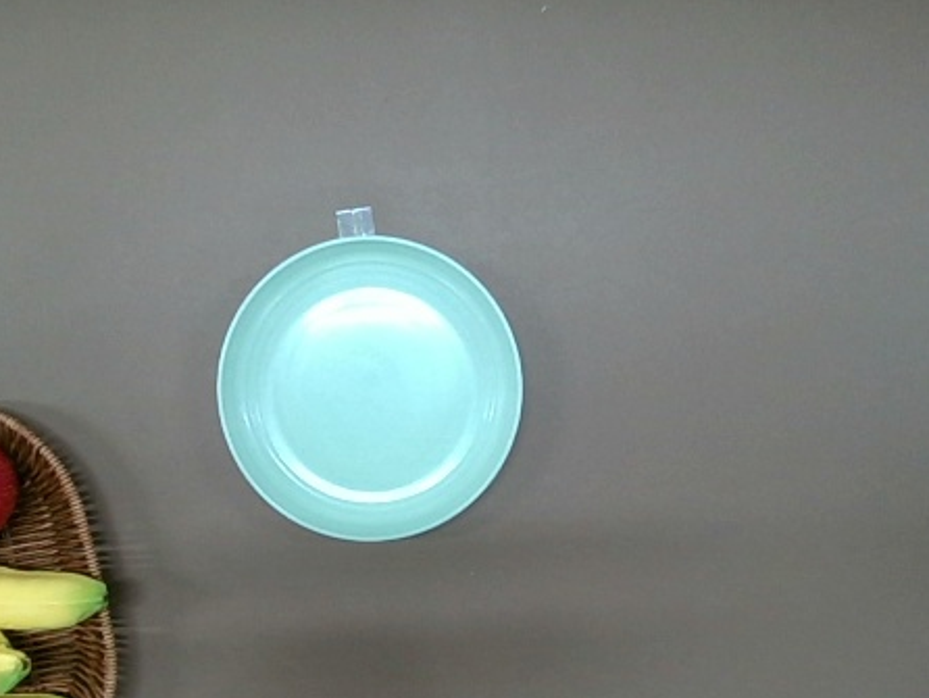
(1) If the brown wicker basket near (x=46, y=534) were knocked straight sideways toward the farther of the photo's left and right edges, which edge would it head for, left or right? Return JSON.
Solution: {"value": "right"}
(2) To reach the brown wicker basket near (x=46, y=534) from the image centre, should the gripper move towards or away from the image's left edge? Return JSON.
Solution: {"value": "towards"}
